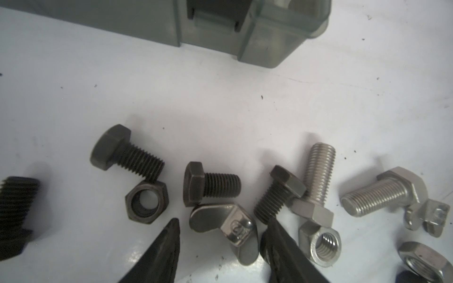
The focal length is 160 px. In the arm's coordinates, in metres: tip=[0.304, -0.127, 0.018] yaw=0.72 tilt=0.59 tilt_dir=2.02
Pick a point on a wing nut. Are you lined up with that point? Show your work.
Wing nut: at (235, 229)
Spot straight below the gripper: (222, 229)
Gap right in the image ≈ 0.007 m
Gap up in the image ≈ 0.000 m
Image right, in the arm's axes = (cos(yaw), sin(yaw)) = (cos(0.72), sin(0.72)) = (0.752, 0.659)
Image up, in the arm's axes = (-sin(yaw), cos(yaw)) = (-0.659, 0.752)
Move = gap right × image right + gap up × image up = 0.007 × (0.752, 0.659) + 0.000 × (-0.659, 0.752) = (0.005, 0.005) m
Target = tip + move = (0.304, -0.127) + (0.005, 0.005) = (0.309, -0.122) m
Distance to move = √(0.005² + 0.005²) = 0.007 m
Lined up (within 0.02 m)? 0.007 < 0.02, so yes
